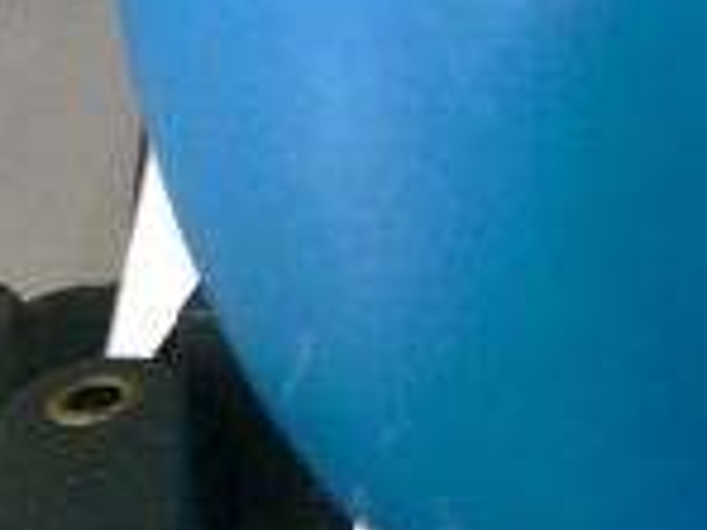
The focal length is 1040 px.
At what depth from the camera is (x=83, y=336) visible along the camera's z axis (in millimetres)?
463

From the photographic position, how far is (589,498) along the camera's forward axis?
2.13 inches

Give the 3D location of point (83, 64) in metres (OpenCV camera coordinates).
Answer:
(-0.346, -0.266, 1.424)

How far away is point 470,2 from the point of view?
46 mm

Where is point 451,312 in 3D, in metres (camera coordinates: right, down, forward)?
(0.005, 0.002, 0.053)

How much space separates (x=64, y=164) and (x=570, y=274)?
1.337 meters

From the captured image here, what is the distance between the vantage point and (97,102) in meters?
1.377

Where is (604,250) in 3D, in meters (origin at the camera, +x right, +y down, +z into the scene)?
(0.012, -0.001, 0.049)

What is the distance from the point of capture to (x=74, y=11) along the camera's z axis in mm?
1486

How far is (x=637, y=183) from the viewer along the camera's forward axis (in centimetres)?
4.7

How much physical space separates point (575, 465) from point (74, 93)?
55.58 inches

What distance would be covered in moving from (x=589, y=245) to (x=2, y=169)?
54.30 inches

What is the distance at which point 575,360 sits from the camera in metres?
0.051

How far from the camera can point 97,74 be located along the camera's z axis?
1406 mm

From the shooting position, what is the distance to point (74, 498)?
0.071 metres

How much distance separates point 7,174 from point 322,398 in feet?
4.441

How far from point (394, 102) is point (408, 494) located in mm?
22
